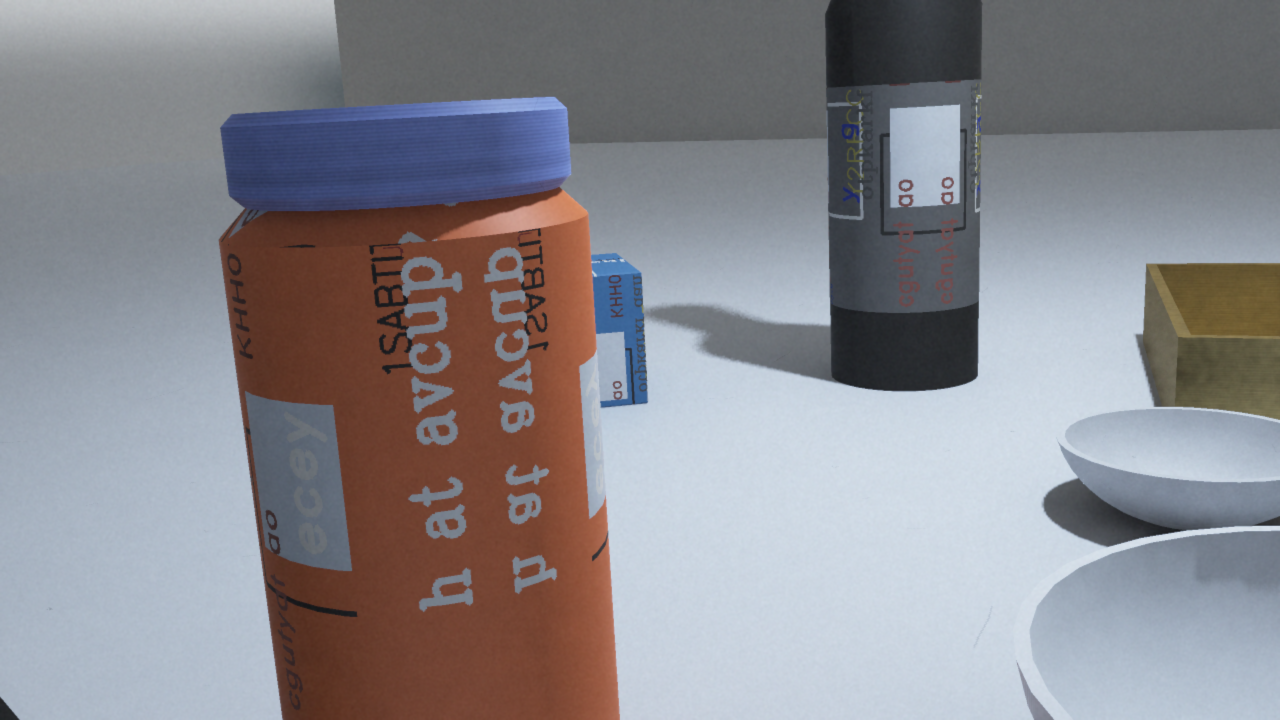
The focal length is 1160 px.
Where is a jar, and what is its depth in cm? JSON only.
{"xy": [422, 410], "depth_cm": 17.7}
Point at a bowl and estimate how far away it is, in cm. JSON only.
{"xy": [1182, 455], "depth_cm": 43.0}
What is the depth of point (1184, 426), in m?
0.434
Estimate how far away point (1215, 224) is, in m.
1.135
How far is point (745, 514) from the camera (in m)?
0.423
